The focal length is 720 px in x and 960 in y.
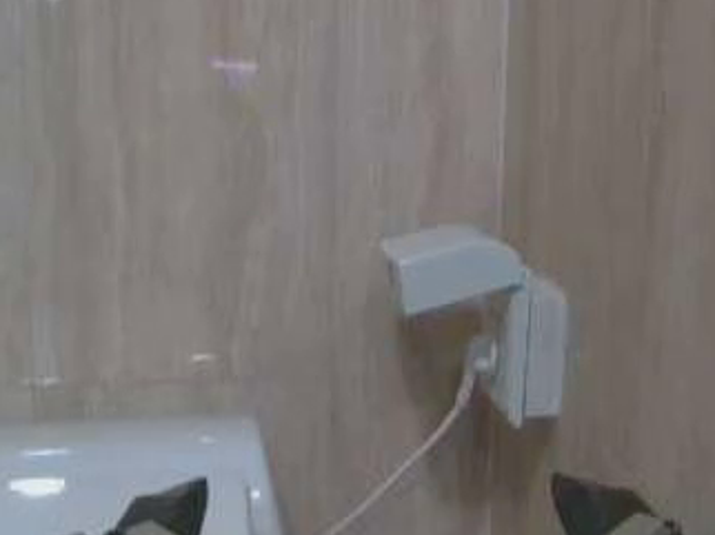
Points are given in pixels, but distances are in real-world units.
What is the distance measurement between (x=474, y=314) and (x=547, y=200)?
0.423 ft

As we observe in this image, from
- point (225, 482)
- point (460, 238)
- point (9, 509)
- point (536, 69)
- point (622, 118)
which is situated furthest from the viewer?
point (536, 69)

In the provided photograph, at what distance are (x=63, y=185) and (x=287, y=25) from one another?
246mm

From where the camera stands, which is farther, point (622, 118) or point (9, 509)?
point (622, 118)

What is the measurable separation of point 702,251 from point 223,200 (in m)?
0.434

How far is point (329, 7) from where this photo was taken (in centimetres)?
72.3

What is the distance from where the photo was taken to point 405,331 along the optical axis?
2.485 feet

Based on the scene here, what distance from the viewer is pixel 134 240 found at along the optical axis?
695 mm

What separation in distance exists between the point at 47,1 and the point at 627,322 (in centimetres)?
55.7

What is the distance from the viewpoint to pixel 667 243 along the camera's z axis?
1.696 ft

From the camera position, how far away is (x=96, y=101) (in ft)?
2.226

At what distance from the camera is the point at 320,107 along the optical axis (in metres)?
0.725

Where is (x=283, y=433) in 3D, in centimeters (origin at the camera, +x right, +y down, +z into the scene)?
(-7.8, 12.8, 73.7)

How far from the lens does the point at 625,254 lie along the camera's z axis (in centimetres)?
56.8

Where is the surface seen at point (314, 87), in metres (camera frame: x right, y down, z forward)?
(-0.045, -0.137, 0.723)

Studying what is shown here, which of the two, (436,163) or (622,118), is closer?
(622,118)

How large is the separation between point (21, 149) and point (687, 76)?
57.3 cm

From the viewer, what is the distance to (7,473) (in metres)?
0.498

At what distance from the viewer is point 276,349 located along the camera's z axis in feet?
2.398

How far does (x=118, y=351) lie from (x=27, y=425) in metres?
0.098

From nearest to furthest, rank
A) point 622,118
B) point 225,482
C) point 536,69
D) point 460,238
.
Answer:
point 225,482, point 622,118, point 460,238, point 536,69

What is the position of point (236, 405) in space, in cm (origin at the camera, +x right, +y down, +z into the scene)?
(-12.5, 10.4, 72.6)

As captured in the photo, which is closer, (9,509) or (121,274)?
(9,509)
